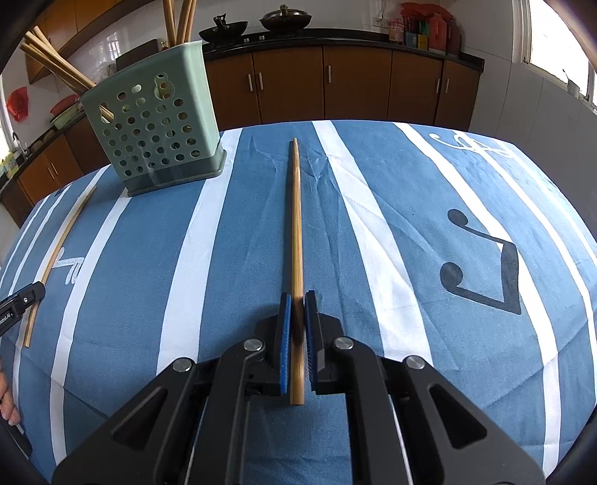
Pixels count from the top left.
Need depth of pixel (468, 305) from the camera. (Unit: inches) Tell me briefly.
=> About 4.6 inches.
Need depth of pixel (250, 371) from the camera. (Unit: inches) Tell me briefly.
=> About 2.7 inches.
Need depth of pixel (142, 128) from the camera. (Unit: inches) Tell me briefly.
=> About 6.4 inches.
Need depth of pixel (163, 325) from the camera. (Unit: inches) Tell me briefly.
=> About 4.8 inches.
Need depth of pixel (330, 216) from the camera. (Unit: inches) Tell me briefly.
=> About 6.9 inches.
